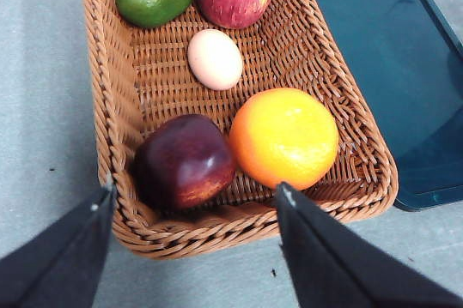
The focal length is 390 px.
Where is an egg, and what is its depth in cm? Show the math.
Position in the image: (214, 60)
Endpoints: (215, 29), (215, 90)
Apparent size = 90 - 29 = 61 px
True size: about 5.2 cm
Distance = focal length * true size / apparent size = 390 * 5.2 / 61 = 33.2 cm
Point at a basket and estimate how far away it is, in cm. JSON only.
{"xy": [115, 111], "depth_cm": 26.5}
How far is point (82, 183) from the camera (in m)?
0.299
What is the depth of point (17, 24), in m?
0.367
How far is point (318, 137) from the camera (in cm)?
26.5
